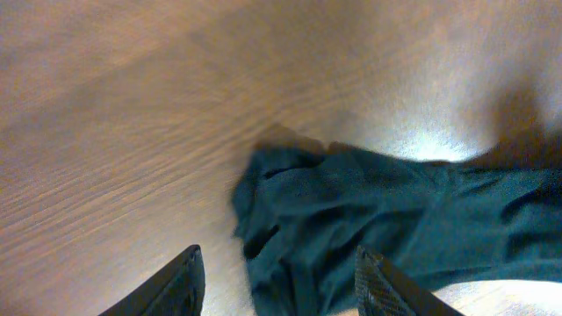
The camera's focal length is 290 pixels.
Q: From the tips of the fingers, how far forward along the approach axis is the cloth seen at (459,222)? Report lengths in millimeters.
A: The along-axis distance from the fingertips to the cloth seen at (459,222) works out to 143 mm.
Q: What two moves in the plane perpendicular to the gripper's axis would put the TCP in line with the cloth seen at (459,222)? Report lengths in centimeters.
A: To line the gripper up with the cloth seen at (459,222) in its own frame, it should move 16.8 cm to the right and 10.0 cm down.
